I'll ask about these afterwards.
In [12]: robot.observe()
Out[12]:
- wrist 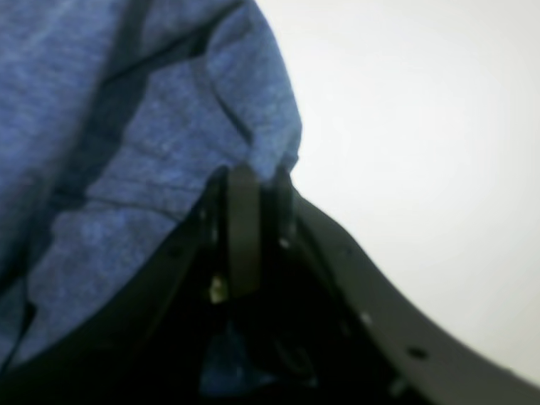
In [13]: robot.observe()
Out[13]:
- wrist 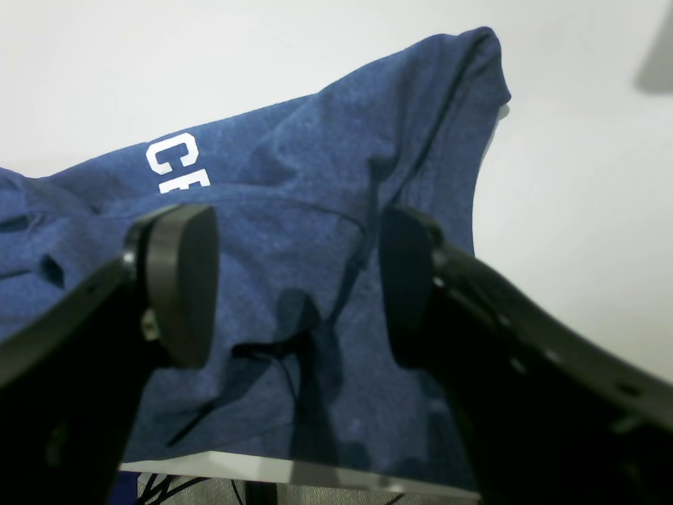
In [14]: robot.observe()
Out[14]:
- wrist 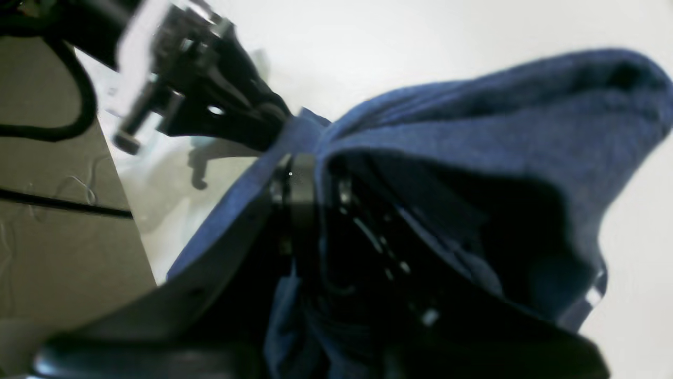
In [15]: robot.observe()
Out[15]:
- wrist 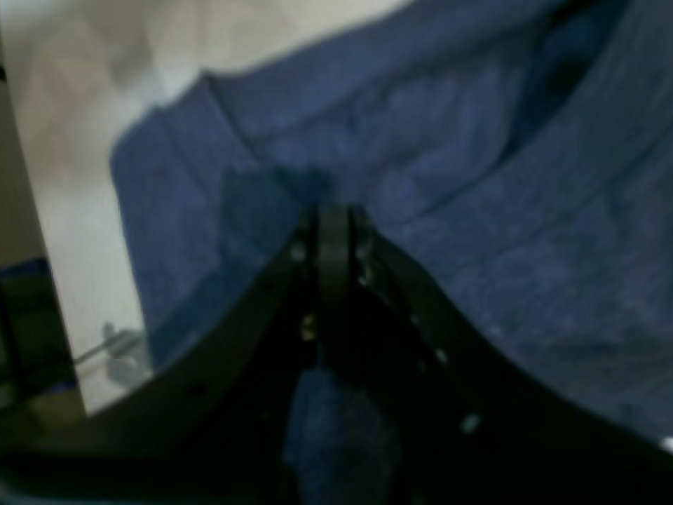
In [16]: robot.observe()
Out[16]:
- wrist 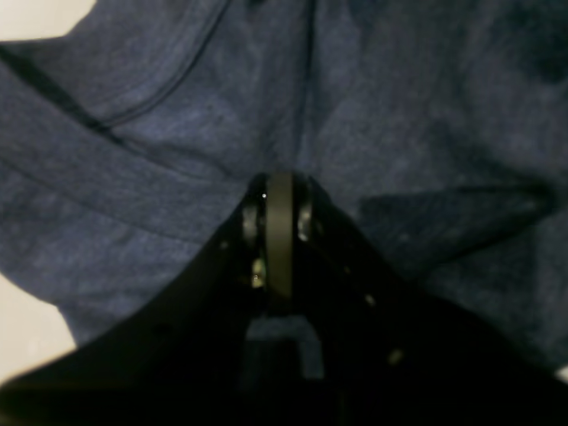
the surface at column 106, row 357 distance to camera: 0.05 metres.
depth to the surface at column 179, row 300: 0.06 metres.
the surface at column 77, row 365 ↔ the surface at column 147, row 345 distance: 0.01 metres.
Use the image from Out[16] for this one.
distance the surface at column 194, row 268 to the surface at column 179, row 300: 0.01 metres.
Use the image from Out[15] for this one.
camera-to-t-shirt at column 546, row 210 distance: 0.13 metres.
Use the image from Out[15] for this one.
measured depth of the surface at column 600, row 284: 0.12 metres.
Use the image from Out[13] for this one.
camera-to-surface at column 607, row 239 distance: 0.20 metres.
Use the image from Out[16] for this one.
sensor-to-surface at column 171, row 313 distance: 0.06 metres.
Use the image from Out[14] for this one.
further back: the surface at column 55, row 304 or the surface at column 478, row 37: The surface at column 55, row 304.
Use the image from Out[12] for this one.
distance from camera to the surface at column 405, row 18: 0.12 metres.
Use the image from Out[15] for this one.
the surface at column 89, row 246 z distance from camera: 0.16 metres.
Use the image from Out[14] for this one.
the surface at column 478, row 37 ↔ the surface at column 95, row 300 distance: 1.42 metres.
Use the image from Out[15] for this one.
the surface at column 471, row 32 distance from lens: 0.13 metres.
